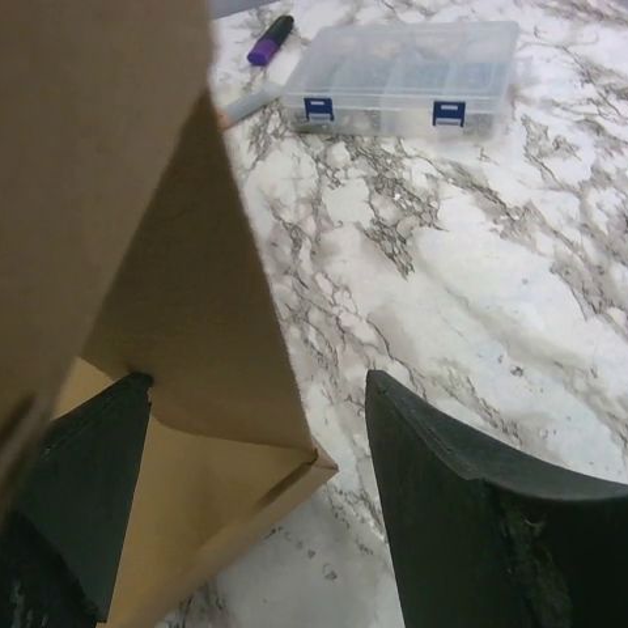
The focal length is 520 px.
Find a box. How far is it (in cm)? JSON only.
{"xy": [431, 81], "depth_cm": 45.2}
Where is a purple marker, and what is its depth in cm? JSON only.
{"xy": [264, 49], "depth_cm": 61.4}
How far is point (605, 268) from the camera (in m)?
0.352
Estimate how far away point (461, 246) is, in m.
0.389
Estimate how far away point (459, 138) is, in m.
0.457
